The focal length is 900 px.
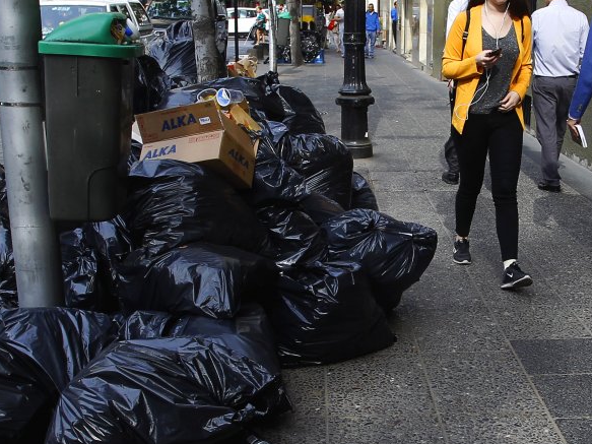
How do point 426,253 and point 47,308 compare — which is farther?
point 426,253

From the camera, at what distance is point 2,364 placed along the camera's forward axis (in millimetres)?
3228

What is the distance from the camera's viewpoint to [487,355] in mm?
4134

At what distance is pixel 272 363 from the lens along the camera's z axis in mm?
3294

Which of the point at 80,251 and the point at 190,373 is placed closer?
the point at 190,373

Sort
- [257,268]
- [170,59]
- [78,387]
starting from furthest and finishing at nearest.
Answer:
1. [170,59]
2. [257,268]
3. [78,387]

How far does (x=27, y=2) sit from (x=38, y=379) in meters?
1.49

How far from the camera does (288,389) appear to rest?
3.80 meters

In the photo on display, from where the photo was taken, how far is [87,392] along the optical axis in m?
3.04

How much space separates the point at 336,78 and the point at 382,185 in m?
13.1

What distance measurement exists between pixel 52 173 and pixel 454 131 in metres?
2.55

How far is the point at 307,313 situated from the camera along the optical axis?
391 centimetres

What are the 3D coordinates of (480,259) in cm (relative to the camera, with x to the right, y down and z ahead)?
(116, 24, 562)

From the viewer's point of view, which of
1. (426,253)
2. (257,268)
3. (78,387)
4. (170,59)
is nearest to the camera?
(78,387)

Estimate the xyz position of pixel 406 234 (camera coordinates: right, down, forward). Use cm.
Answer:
(55, 6, 443)

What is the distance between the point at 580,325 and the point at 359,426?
1.56m

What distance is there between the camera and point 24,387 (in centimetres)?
323

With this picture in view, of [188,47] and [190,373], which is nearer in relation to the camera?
[190,373]

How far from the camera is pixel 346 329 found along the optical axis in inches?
157

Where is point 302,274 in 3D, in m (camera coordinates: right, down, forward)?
(0.03, 0.24, 4.05)

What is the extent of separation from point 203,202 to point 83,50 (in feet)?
2.98

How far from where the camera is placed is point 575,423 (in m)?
3.46

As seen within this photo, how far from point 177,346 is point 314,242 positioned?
3.88 feet
